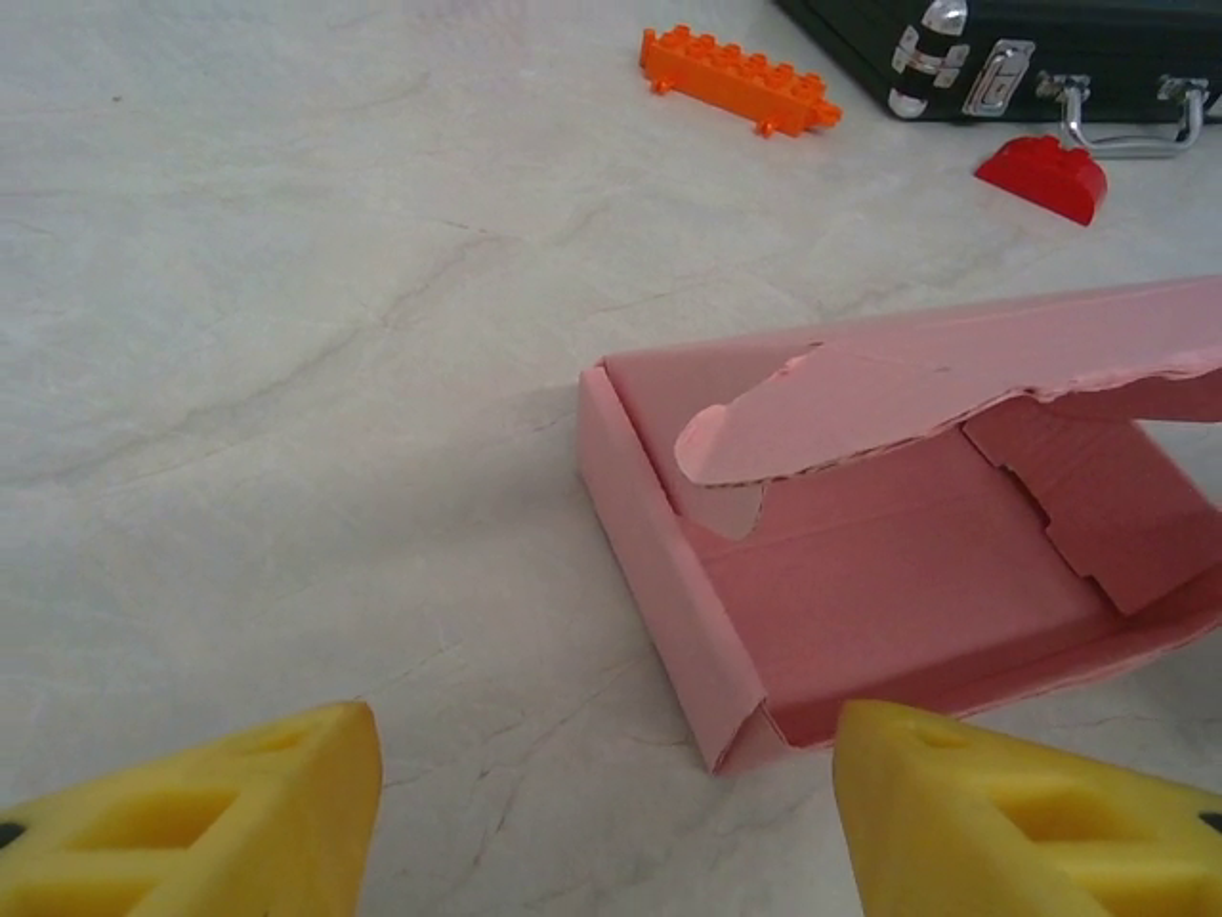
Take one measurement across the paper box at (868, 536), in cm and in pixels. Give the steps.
True span ≈ 16.4 cm
Edge pixels: (624, 570), (1197, 491)
Span in the image = √((1197 - 624)² + (570 - 491)²) = 578 px
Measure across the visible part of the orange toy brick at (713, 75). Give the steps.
True span ≈ 11.5 cm
Edge pixels: (642, 48), (837, 122)
Span in the image = √((837 - 642)² + (122 - 48)²) = 209 px
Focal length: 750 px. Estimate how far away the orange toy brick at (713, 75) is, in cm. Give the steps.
Depth = focal length · true span / span in the image = 750 · 11.5 / 209 = 41.3 cm
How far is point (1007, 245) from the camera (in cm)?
36.3
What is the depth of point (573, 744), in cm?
18.1
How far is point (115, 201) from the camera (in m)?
0.289
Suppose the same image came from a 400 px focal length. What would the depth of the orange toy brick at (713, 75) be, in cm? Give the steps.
Depth = focal length · true span / span in the image = 400 · 11.5 / 209 = 22.0 cm
